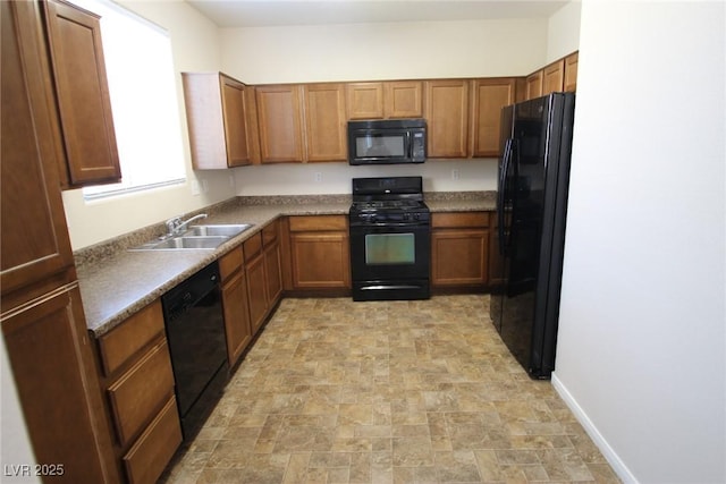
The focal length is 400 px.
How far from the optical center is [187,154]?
3258 millimetres

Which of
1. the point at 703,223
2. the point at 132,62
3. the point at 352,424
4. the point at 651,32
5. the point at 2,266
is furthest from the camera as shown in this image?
the point at 132,62

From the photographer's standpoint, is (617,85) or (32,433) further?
(617,85)

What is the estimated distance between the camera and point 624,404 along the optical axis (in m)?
1.75

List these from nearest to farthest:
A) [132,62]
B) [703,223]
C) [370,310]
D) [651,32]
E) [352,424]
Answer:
[703,223] < [651,32] < [352,424] < [132,62] < [370,310]

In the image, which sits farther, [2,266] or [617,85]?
[617,85]

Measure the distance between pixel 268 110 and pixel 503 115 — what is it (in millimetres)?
2181

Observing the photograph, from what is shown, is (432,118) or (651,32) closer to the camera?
(651,32)

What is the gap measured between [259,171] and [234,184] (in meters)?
0.30

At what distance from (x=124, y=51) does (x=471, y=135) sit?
288cm

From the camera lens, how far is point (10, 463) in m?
0.95

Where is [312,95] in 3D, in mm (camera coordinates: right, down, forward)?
(-482, -1398, 3838)

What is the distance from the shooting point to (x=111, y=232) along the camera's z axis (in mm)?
2332

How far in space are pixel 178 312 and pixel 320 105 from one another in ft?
8.49

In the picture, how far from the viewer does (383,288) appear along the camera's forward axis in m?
3.88

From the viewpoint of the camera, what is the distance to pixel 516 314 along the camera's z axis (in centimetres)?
272

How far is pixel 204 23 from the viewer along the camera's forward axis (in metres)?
3.63

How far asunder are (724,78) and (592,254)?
95cm

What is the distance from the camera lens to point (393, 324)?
339cm

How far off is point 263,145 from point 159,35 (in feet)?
4.18

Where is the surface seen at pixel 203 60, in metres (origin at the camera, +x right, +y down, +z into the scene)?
(-1.44, -1.64, 3.62)

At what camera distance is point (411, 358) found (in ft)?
9.27

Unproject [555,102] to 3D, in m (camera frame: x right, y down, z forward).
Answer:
(1.05, -0.76, 2.19)
